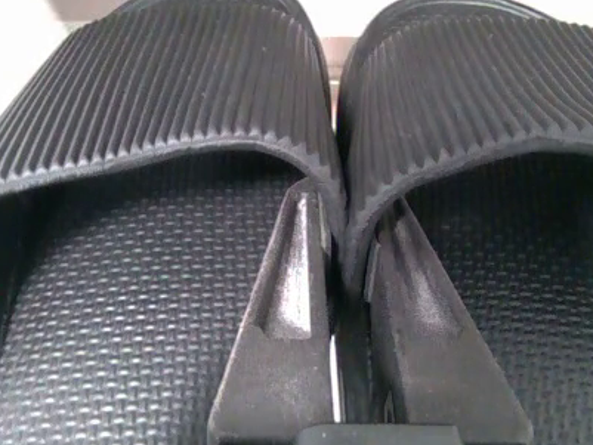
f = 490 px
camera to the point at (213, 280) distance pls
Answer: Around 13.2 cm.
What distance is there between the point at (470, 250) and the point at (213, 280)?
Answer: Around 7.3 cm.
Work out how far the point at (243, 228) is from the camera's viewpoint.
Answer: Around 13.8 cm.
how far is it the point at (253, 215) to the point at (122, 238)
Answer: Around 4.1 cm.
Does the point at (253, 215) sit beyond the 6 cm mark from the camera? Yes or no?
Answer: Yes.
